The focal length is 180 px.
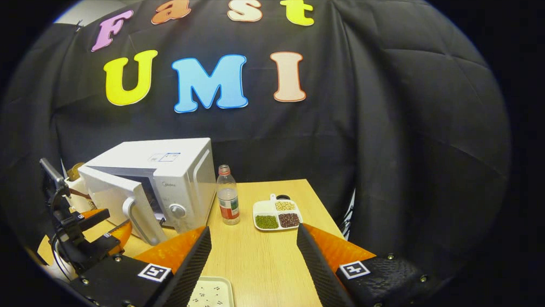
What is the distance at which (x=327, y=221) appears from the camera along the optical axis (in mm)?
512

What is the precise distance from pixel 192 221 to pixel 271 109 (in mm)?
619

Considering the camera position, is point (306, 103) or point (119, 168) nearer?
point (119, 168)

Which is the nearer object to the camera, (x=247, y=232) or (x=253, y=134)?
(x=247, y=232)

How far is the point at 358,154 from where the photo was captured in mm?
730

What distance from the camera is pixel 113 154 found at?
402 millimetres

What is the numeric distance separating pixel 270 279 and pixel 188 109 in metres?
0.780

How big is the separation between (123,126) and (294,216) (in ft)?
2.941

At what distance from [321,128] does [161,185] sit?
75.5 cm

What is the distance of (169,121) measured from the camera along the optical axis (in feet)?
2.233

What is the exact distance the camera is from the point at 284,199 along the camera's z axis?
62.4cm

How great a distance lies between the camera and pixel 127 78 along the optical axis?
54.0cm

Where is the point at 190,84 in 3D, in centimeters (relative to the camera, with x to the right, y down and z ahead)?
(-35.8, -35.3, 65.6)

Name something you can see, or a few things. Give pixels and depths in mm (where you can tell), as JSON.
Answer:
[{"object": "white tray", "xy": [213, 297]}, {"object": "oven", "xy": [159, 185], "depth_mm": 329}]

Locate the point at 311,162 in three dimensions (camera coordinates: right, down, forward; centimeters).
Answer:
(20.6, 5.6, 89.6)

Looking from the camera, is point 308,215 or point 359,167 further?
point 359,167

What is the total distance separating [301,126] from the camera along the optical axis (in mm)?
832

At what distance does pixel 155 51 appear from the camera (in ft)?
1.770
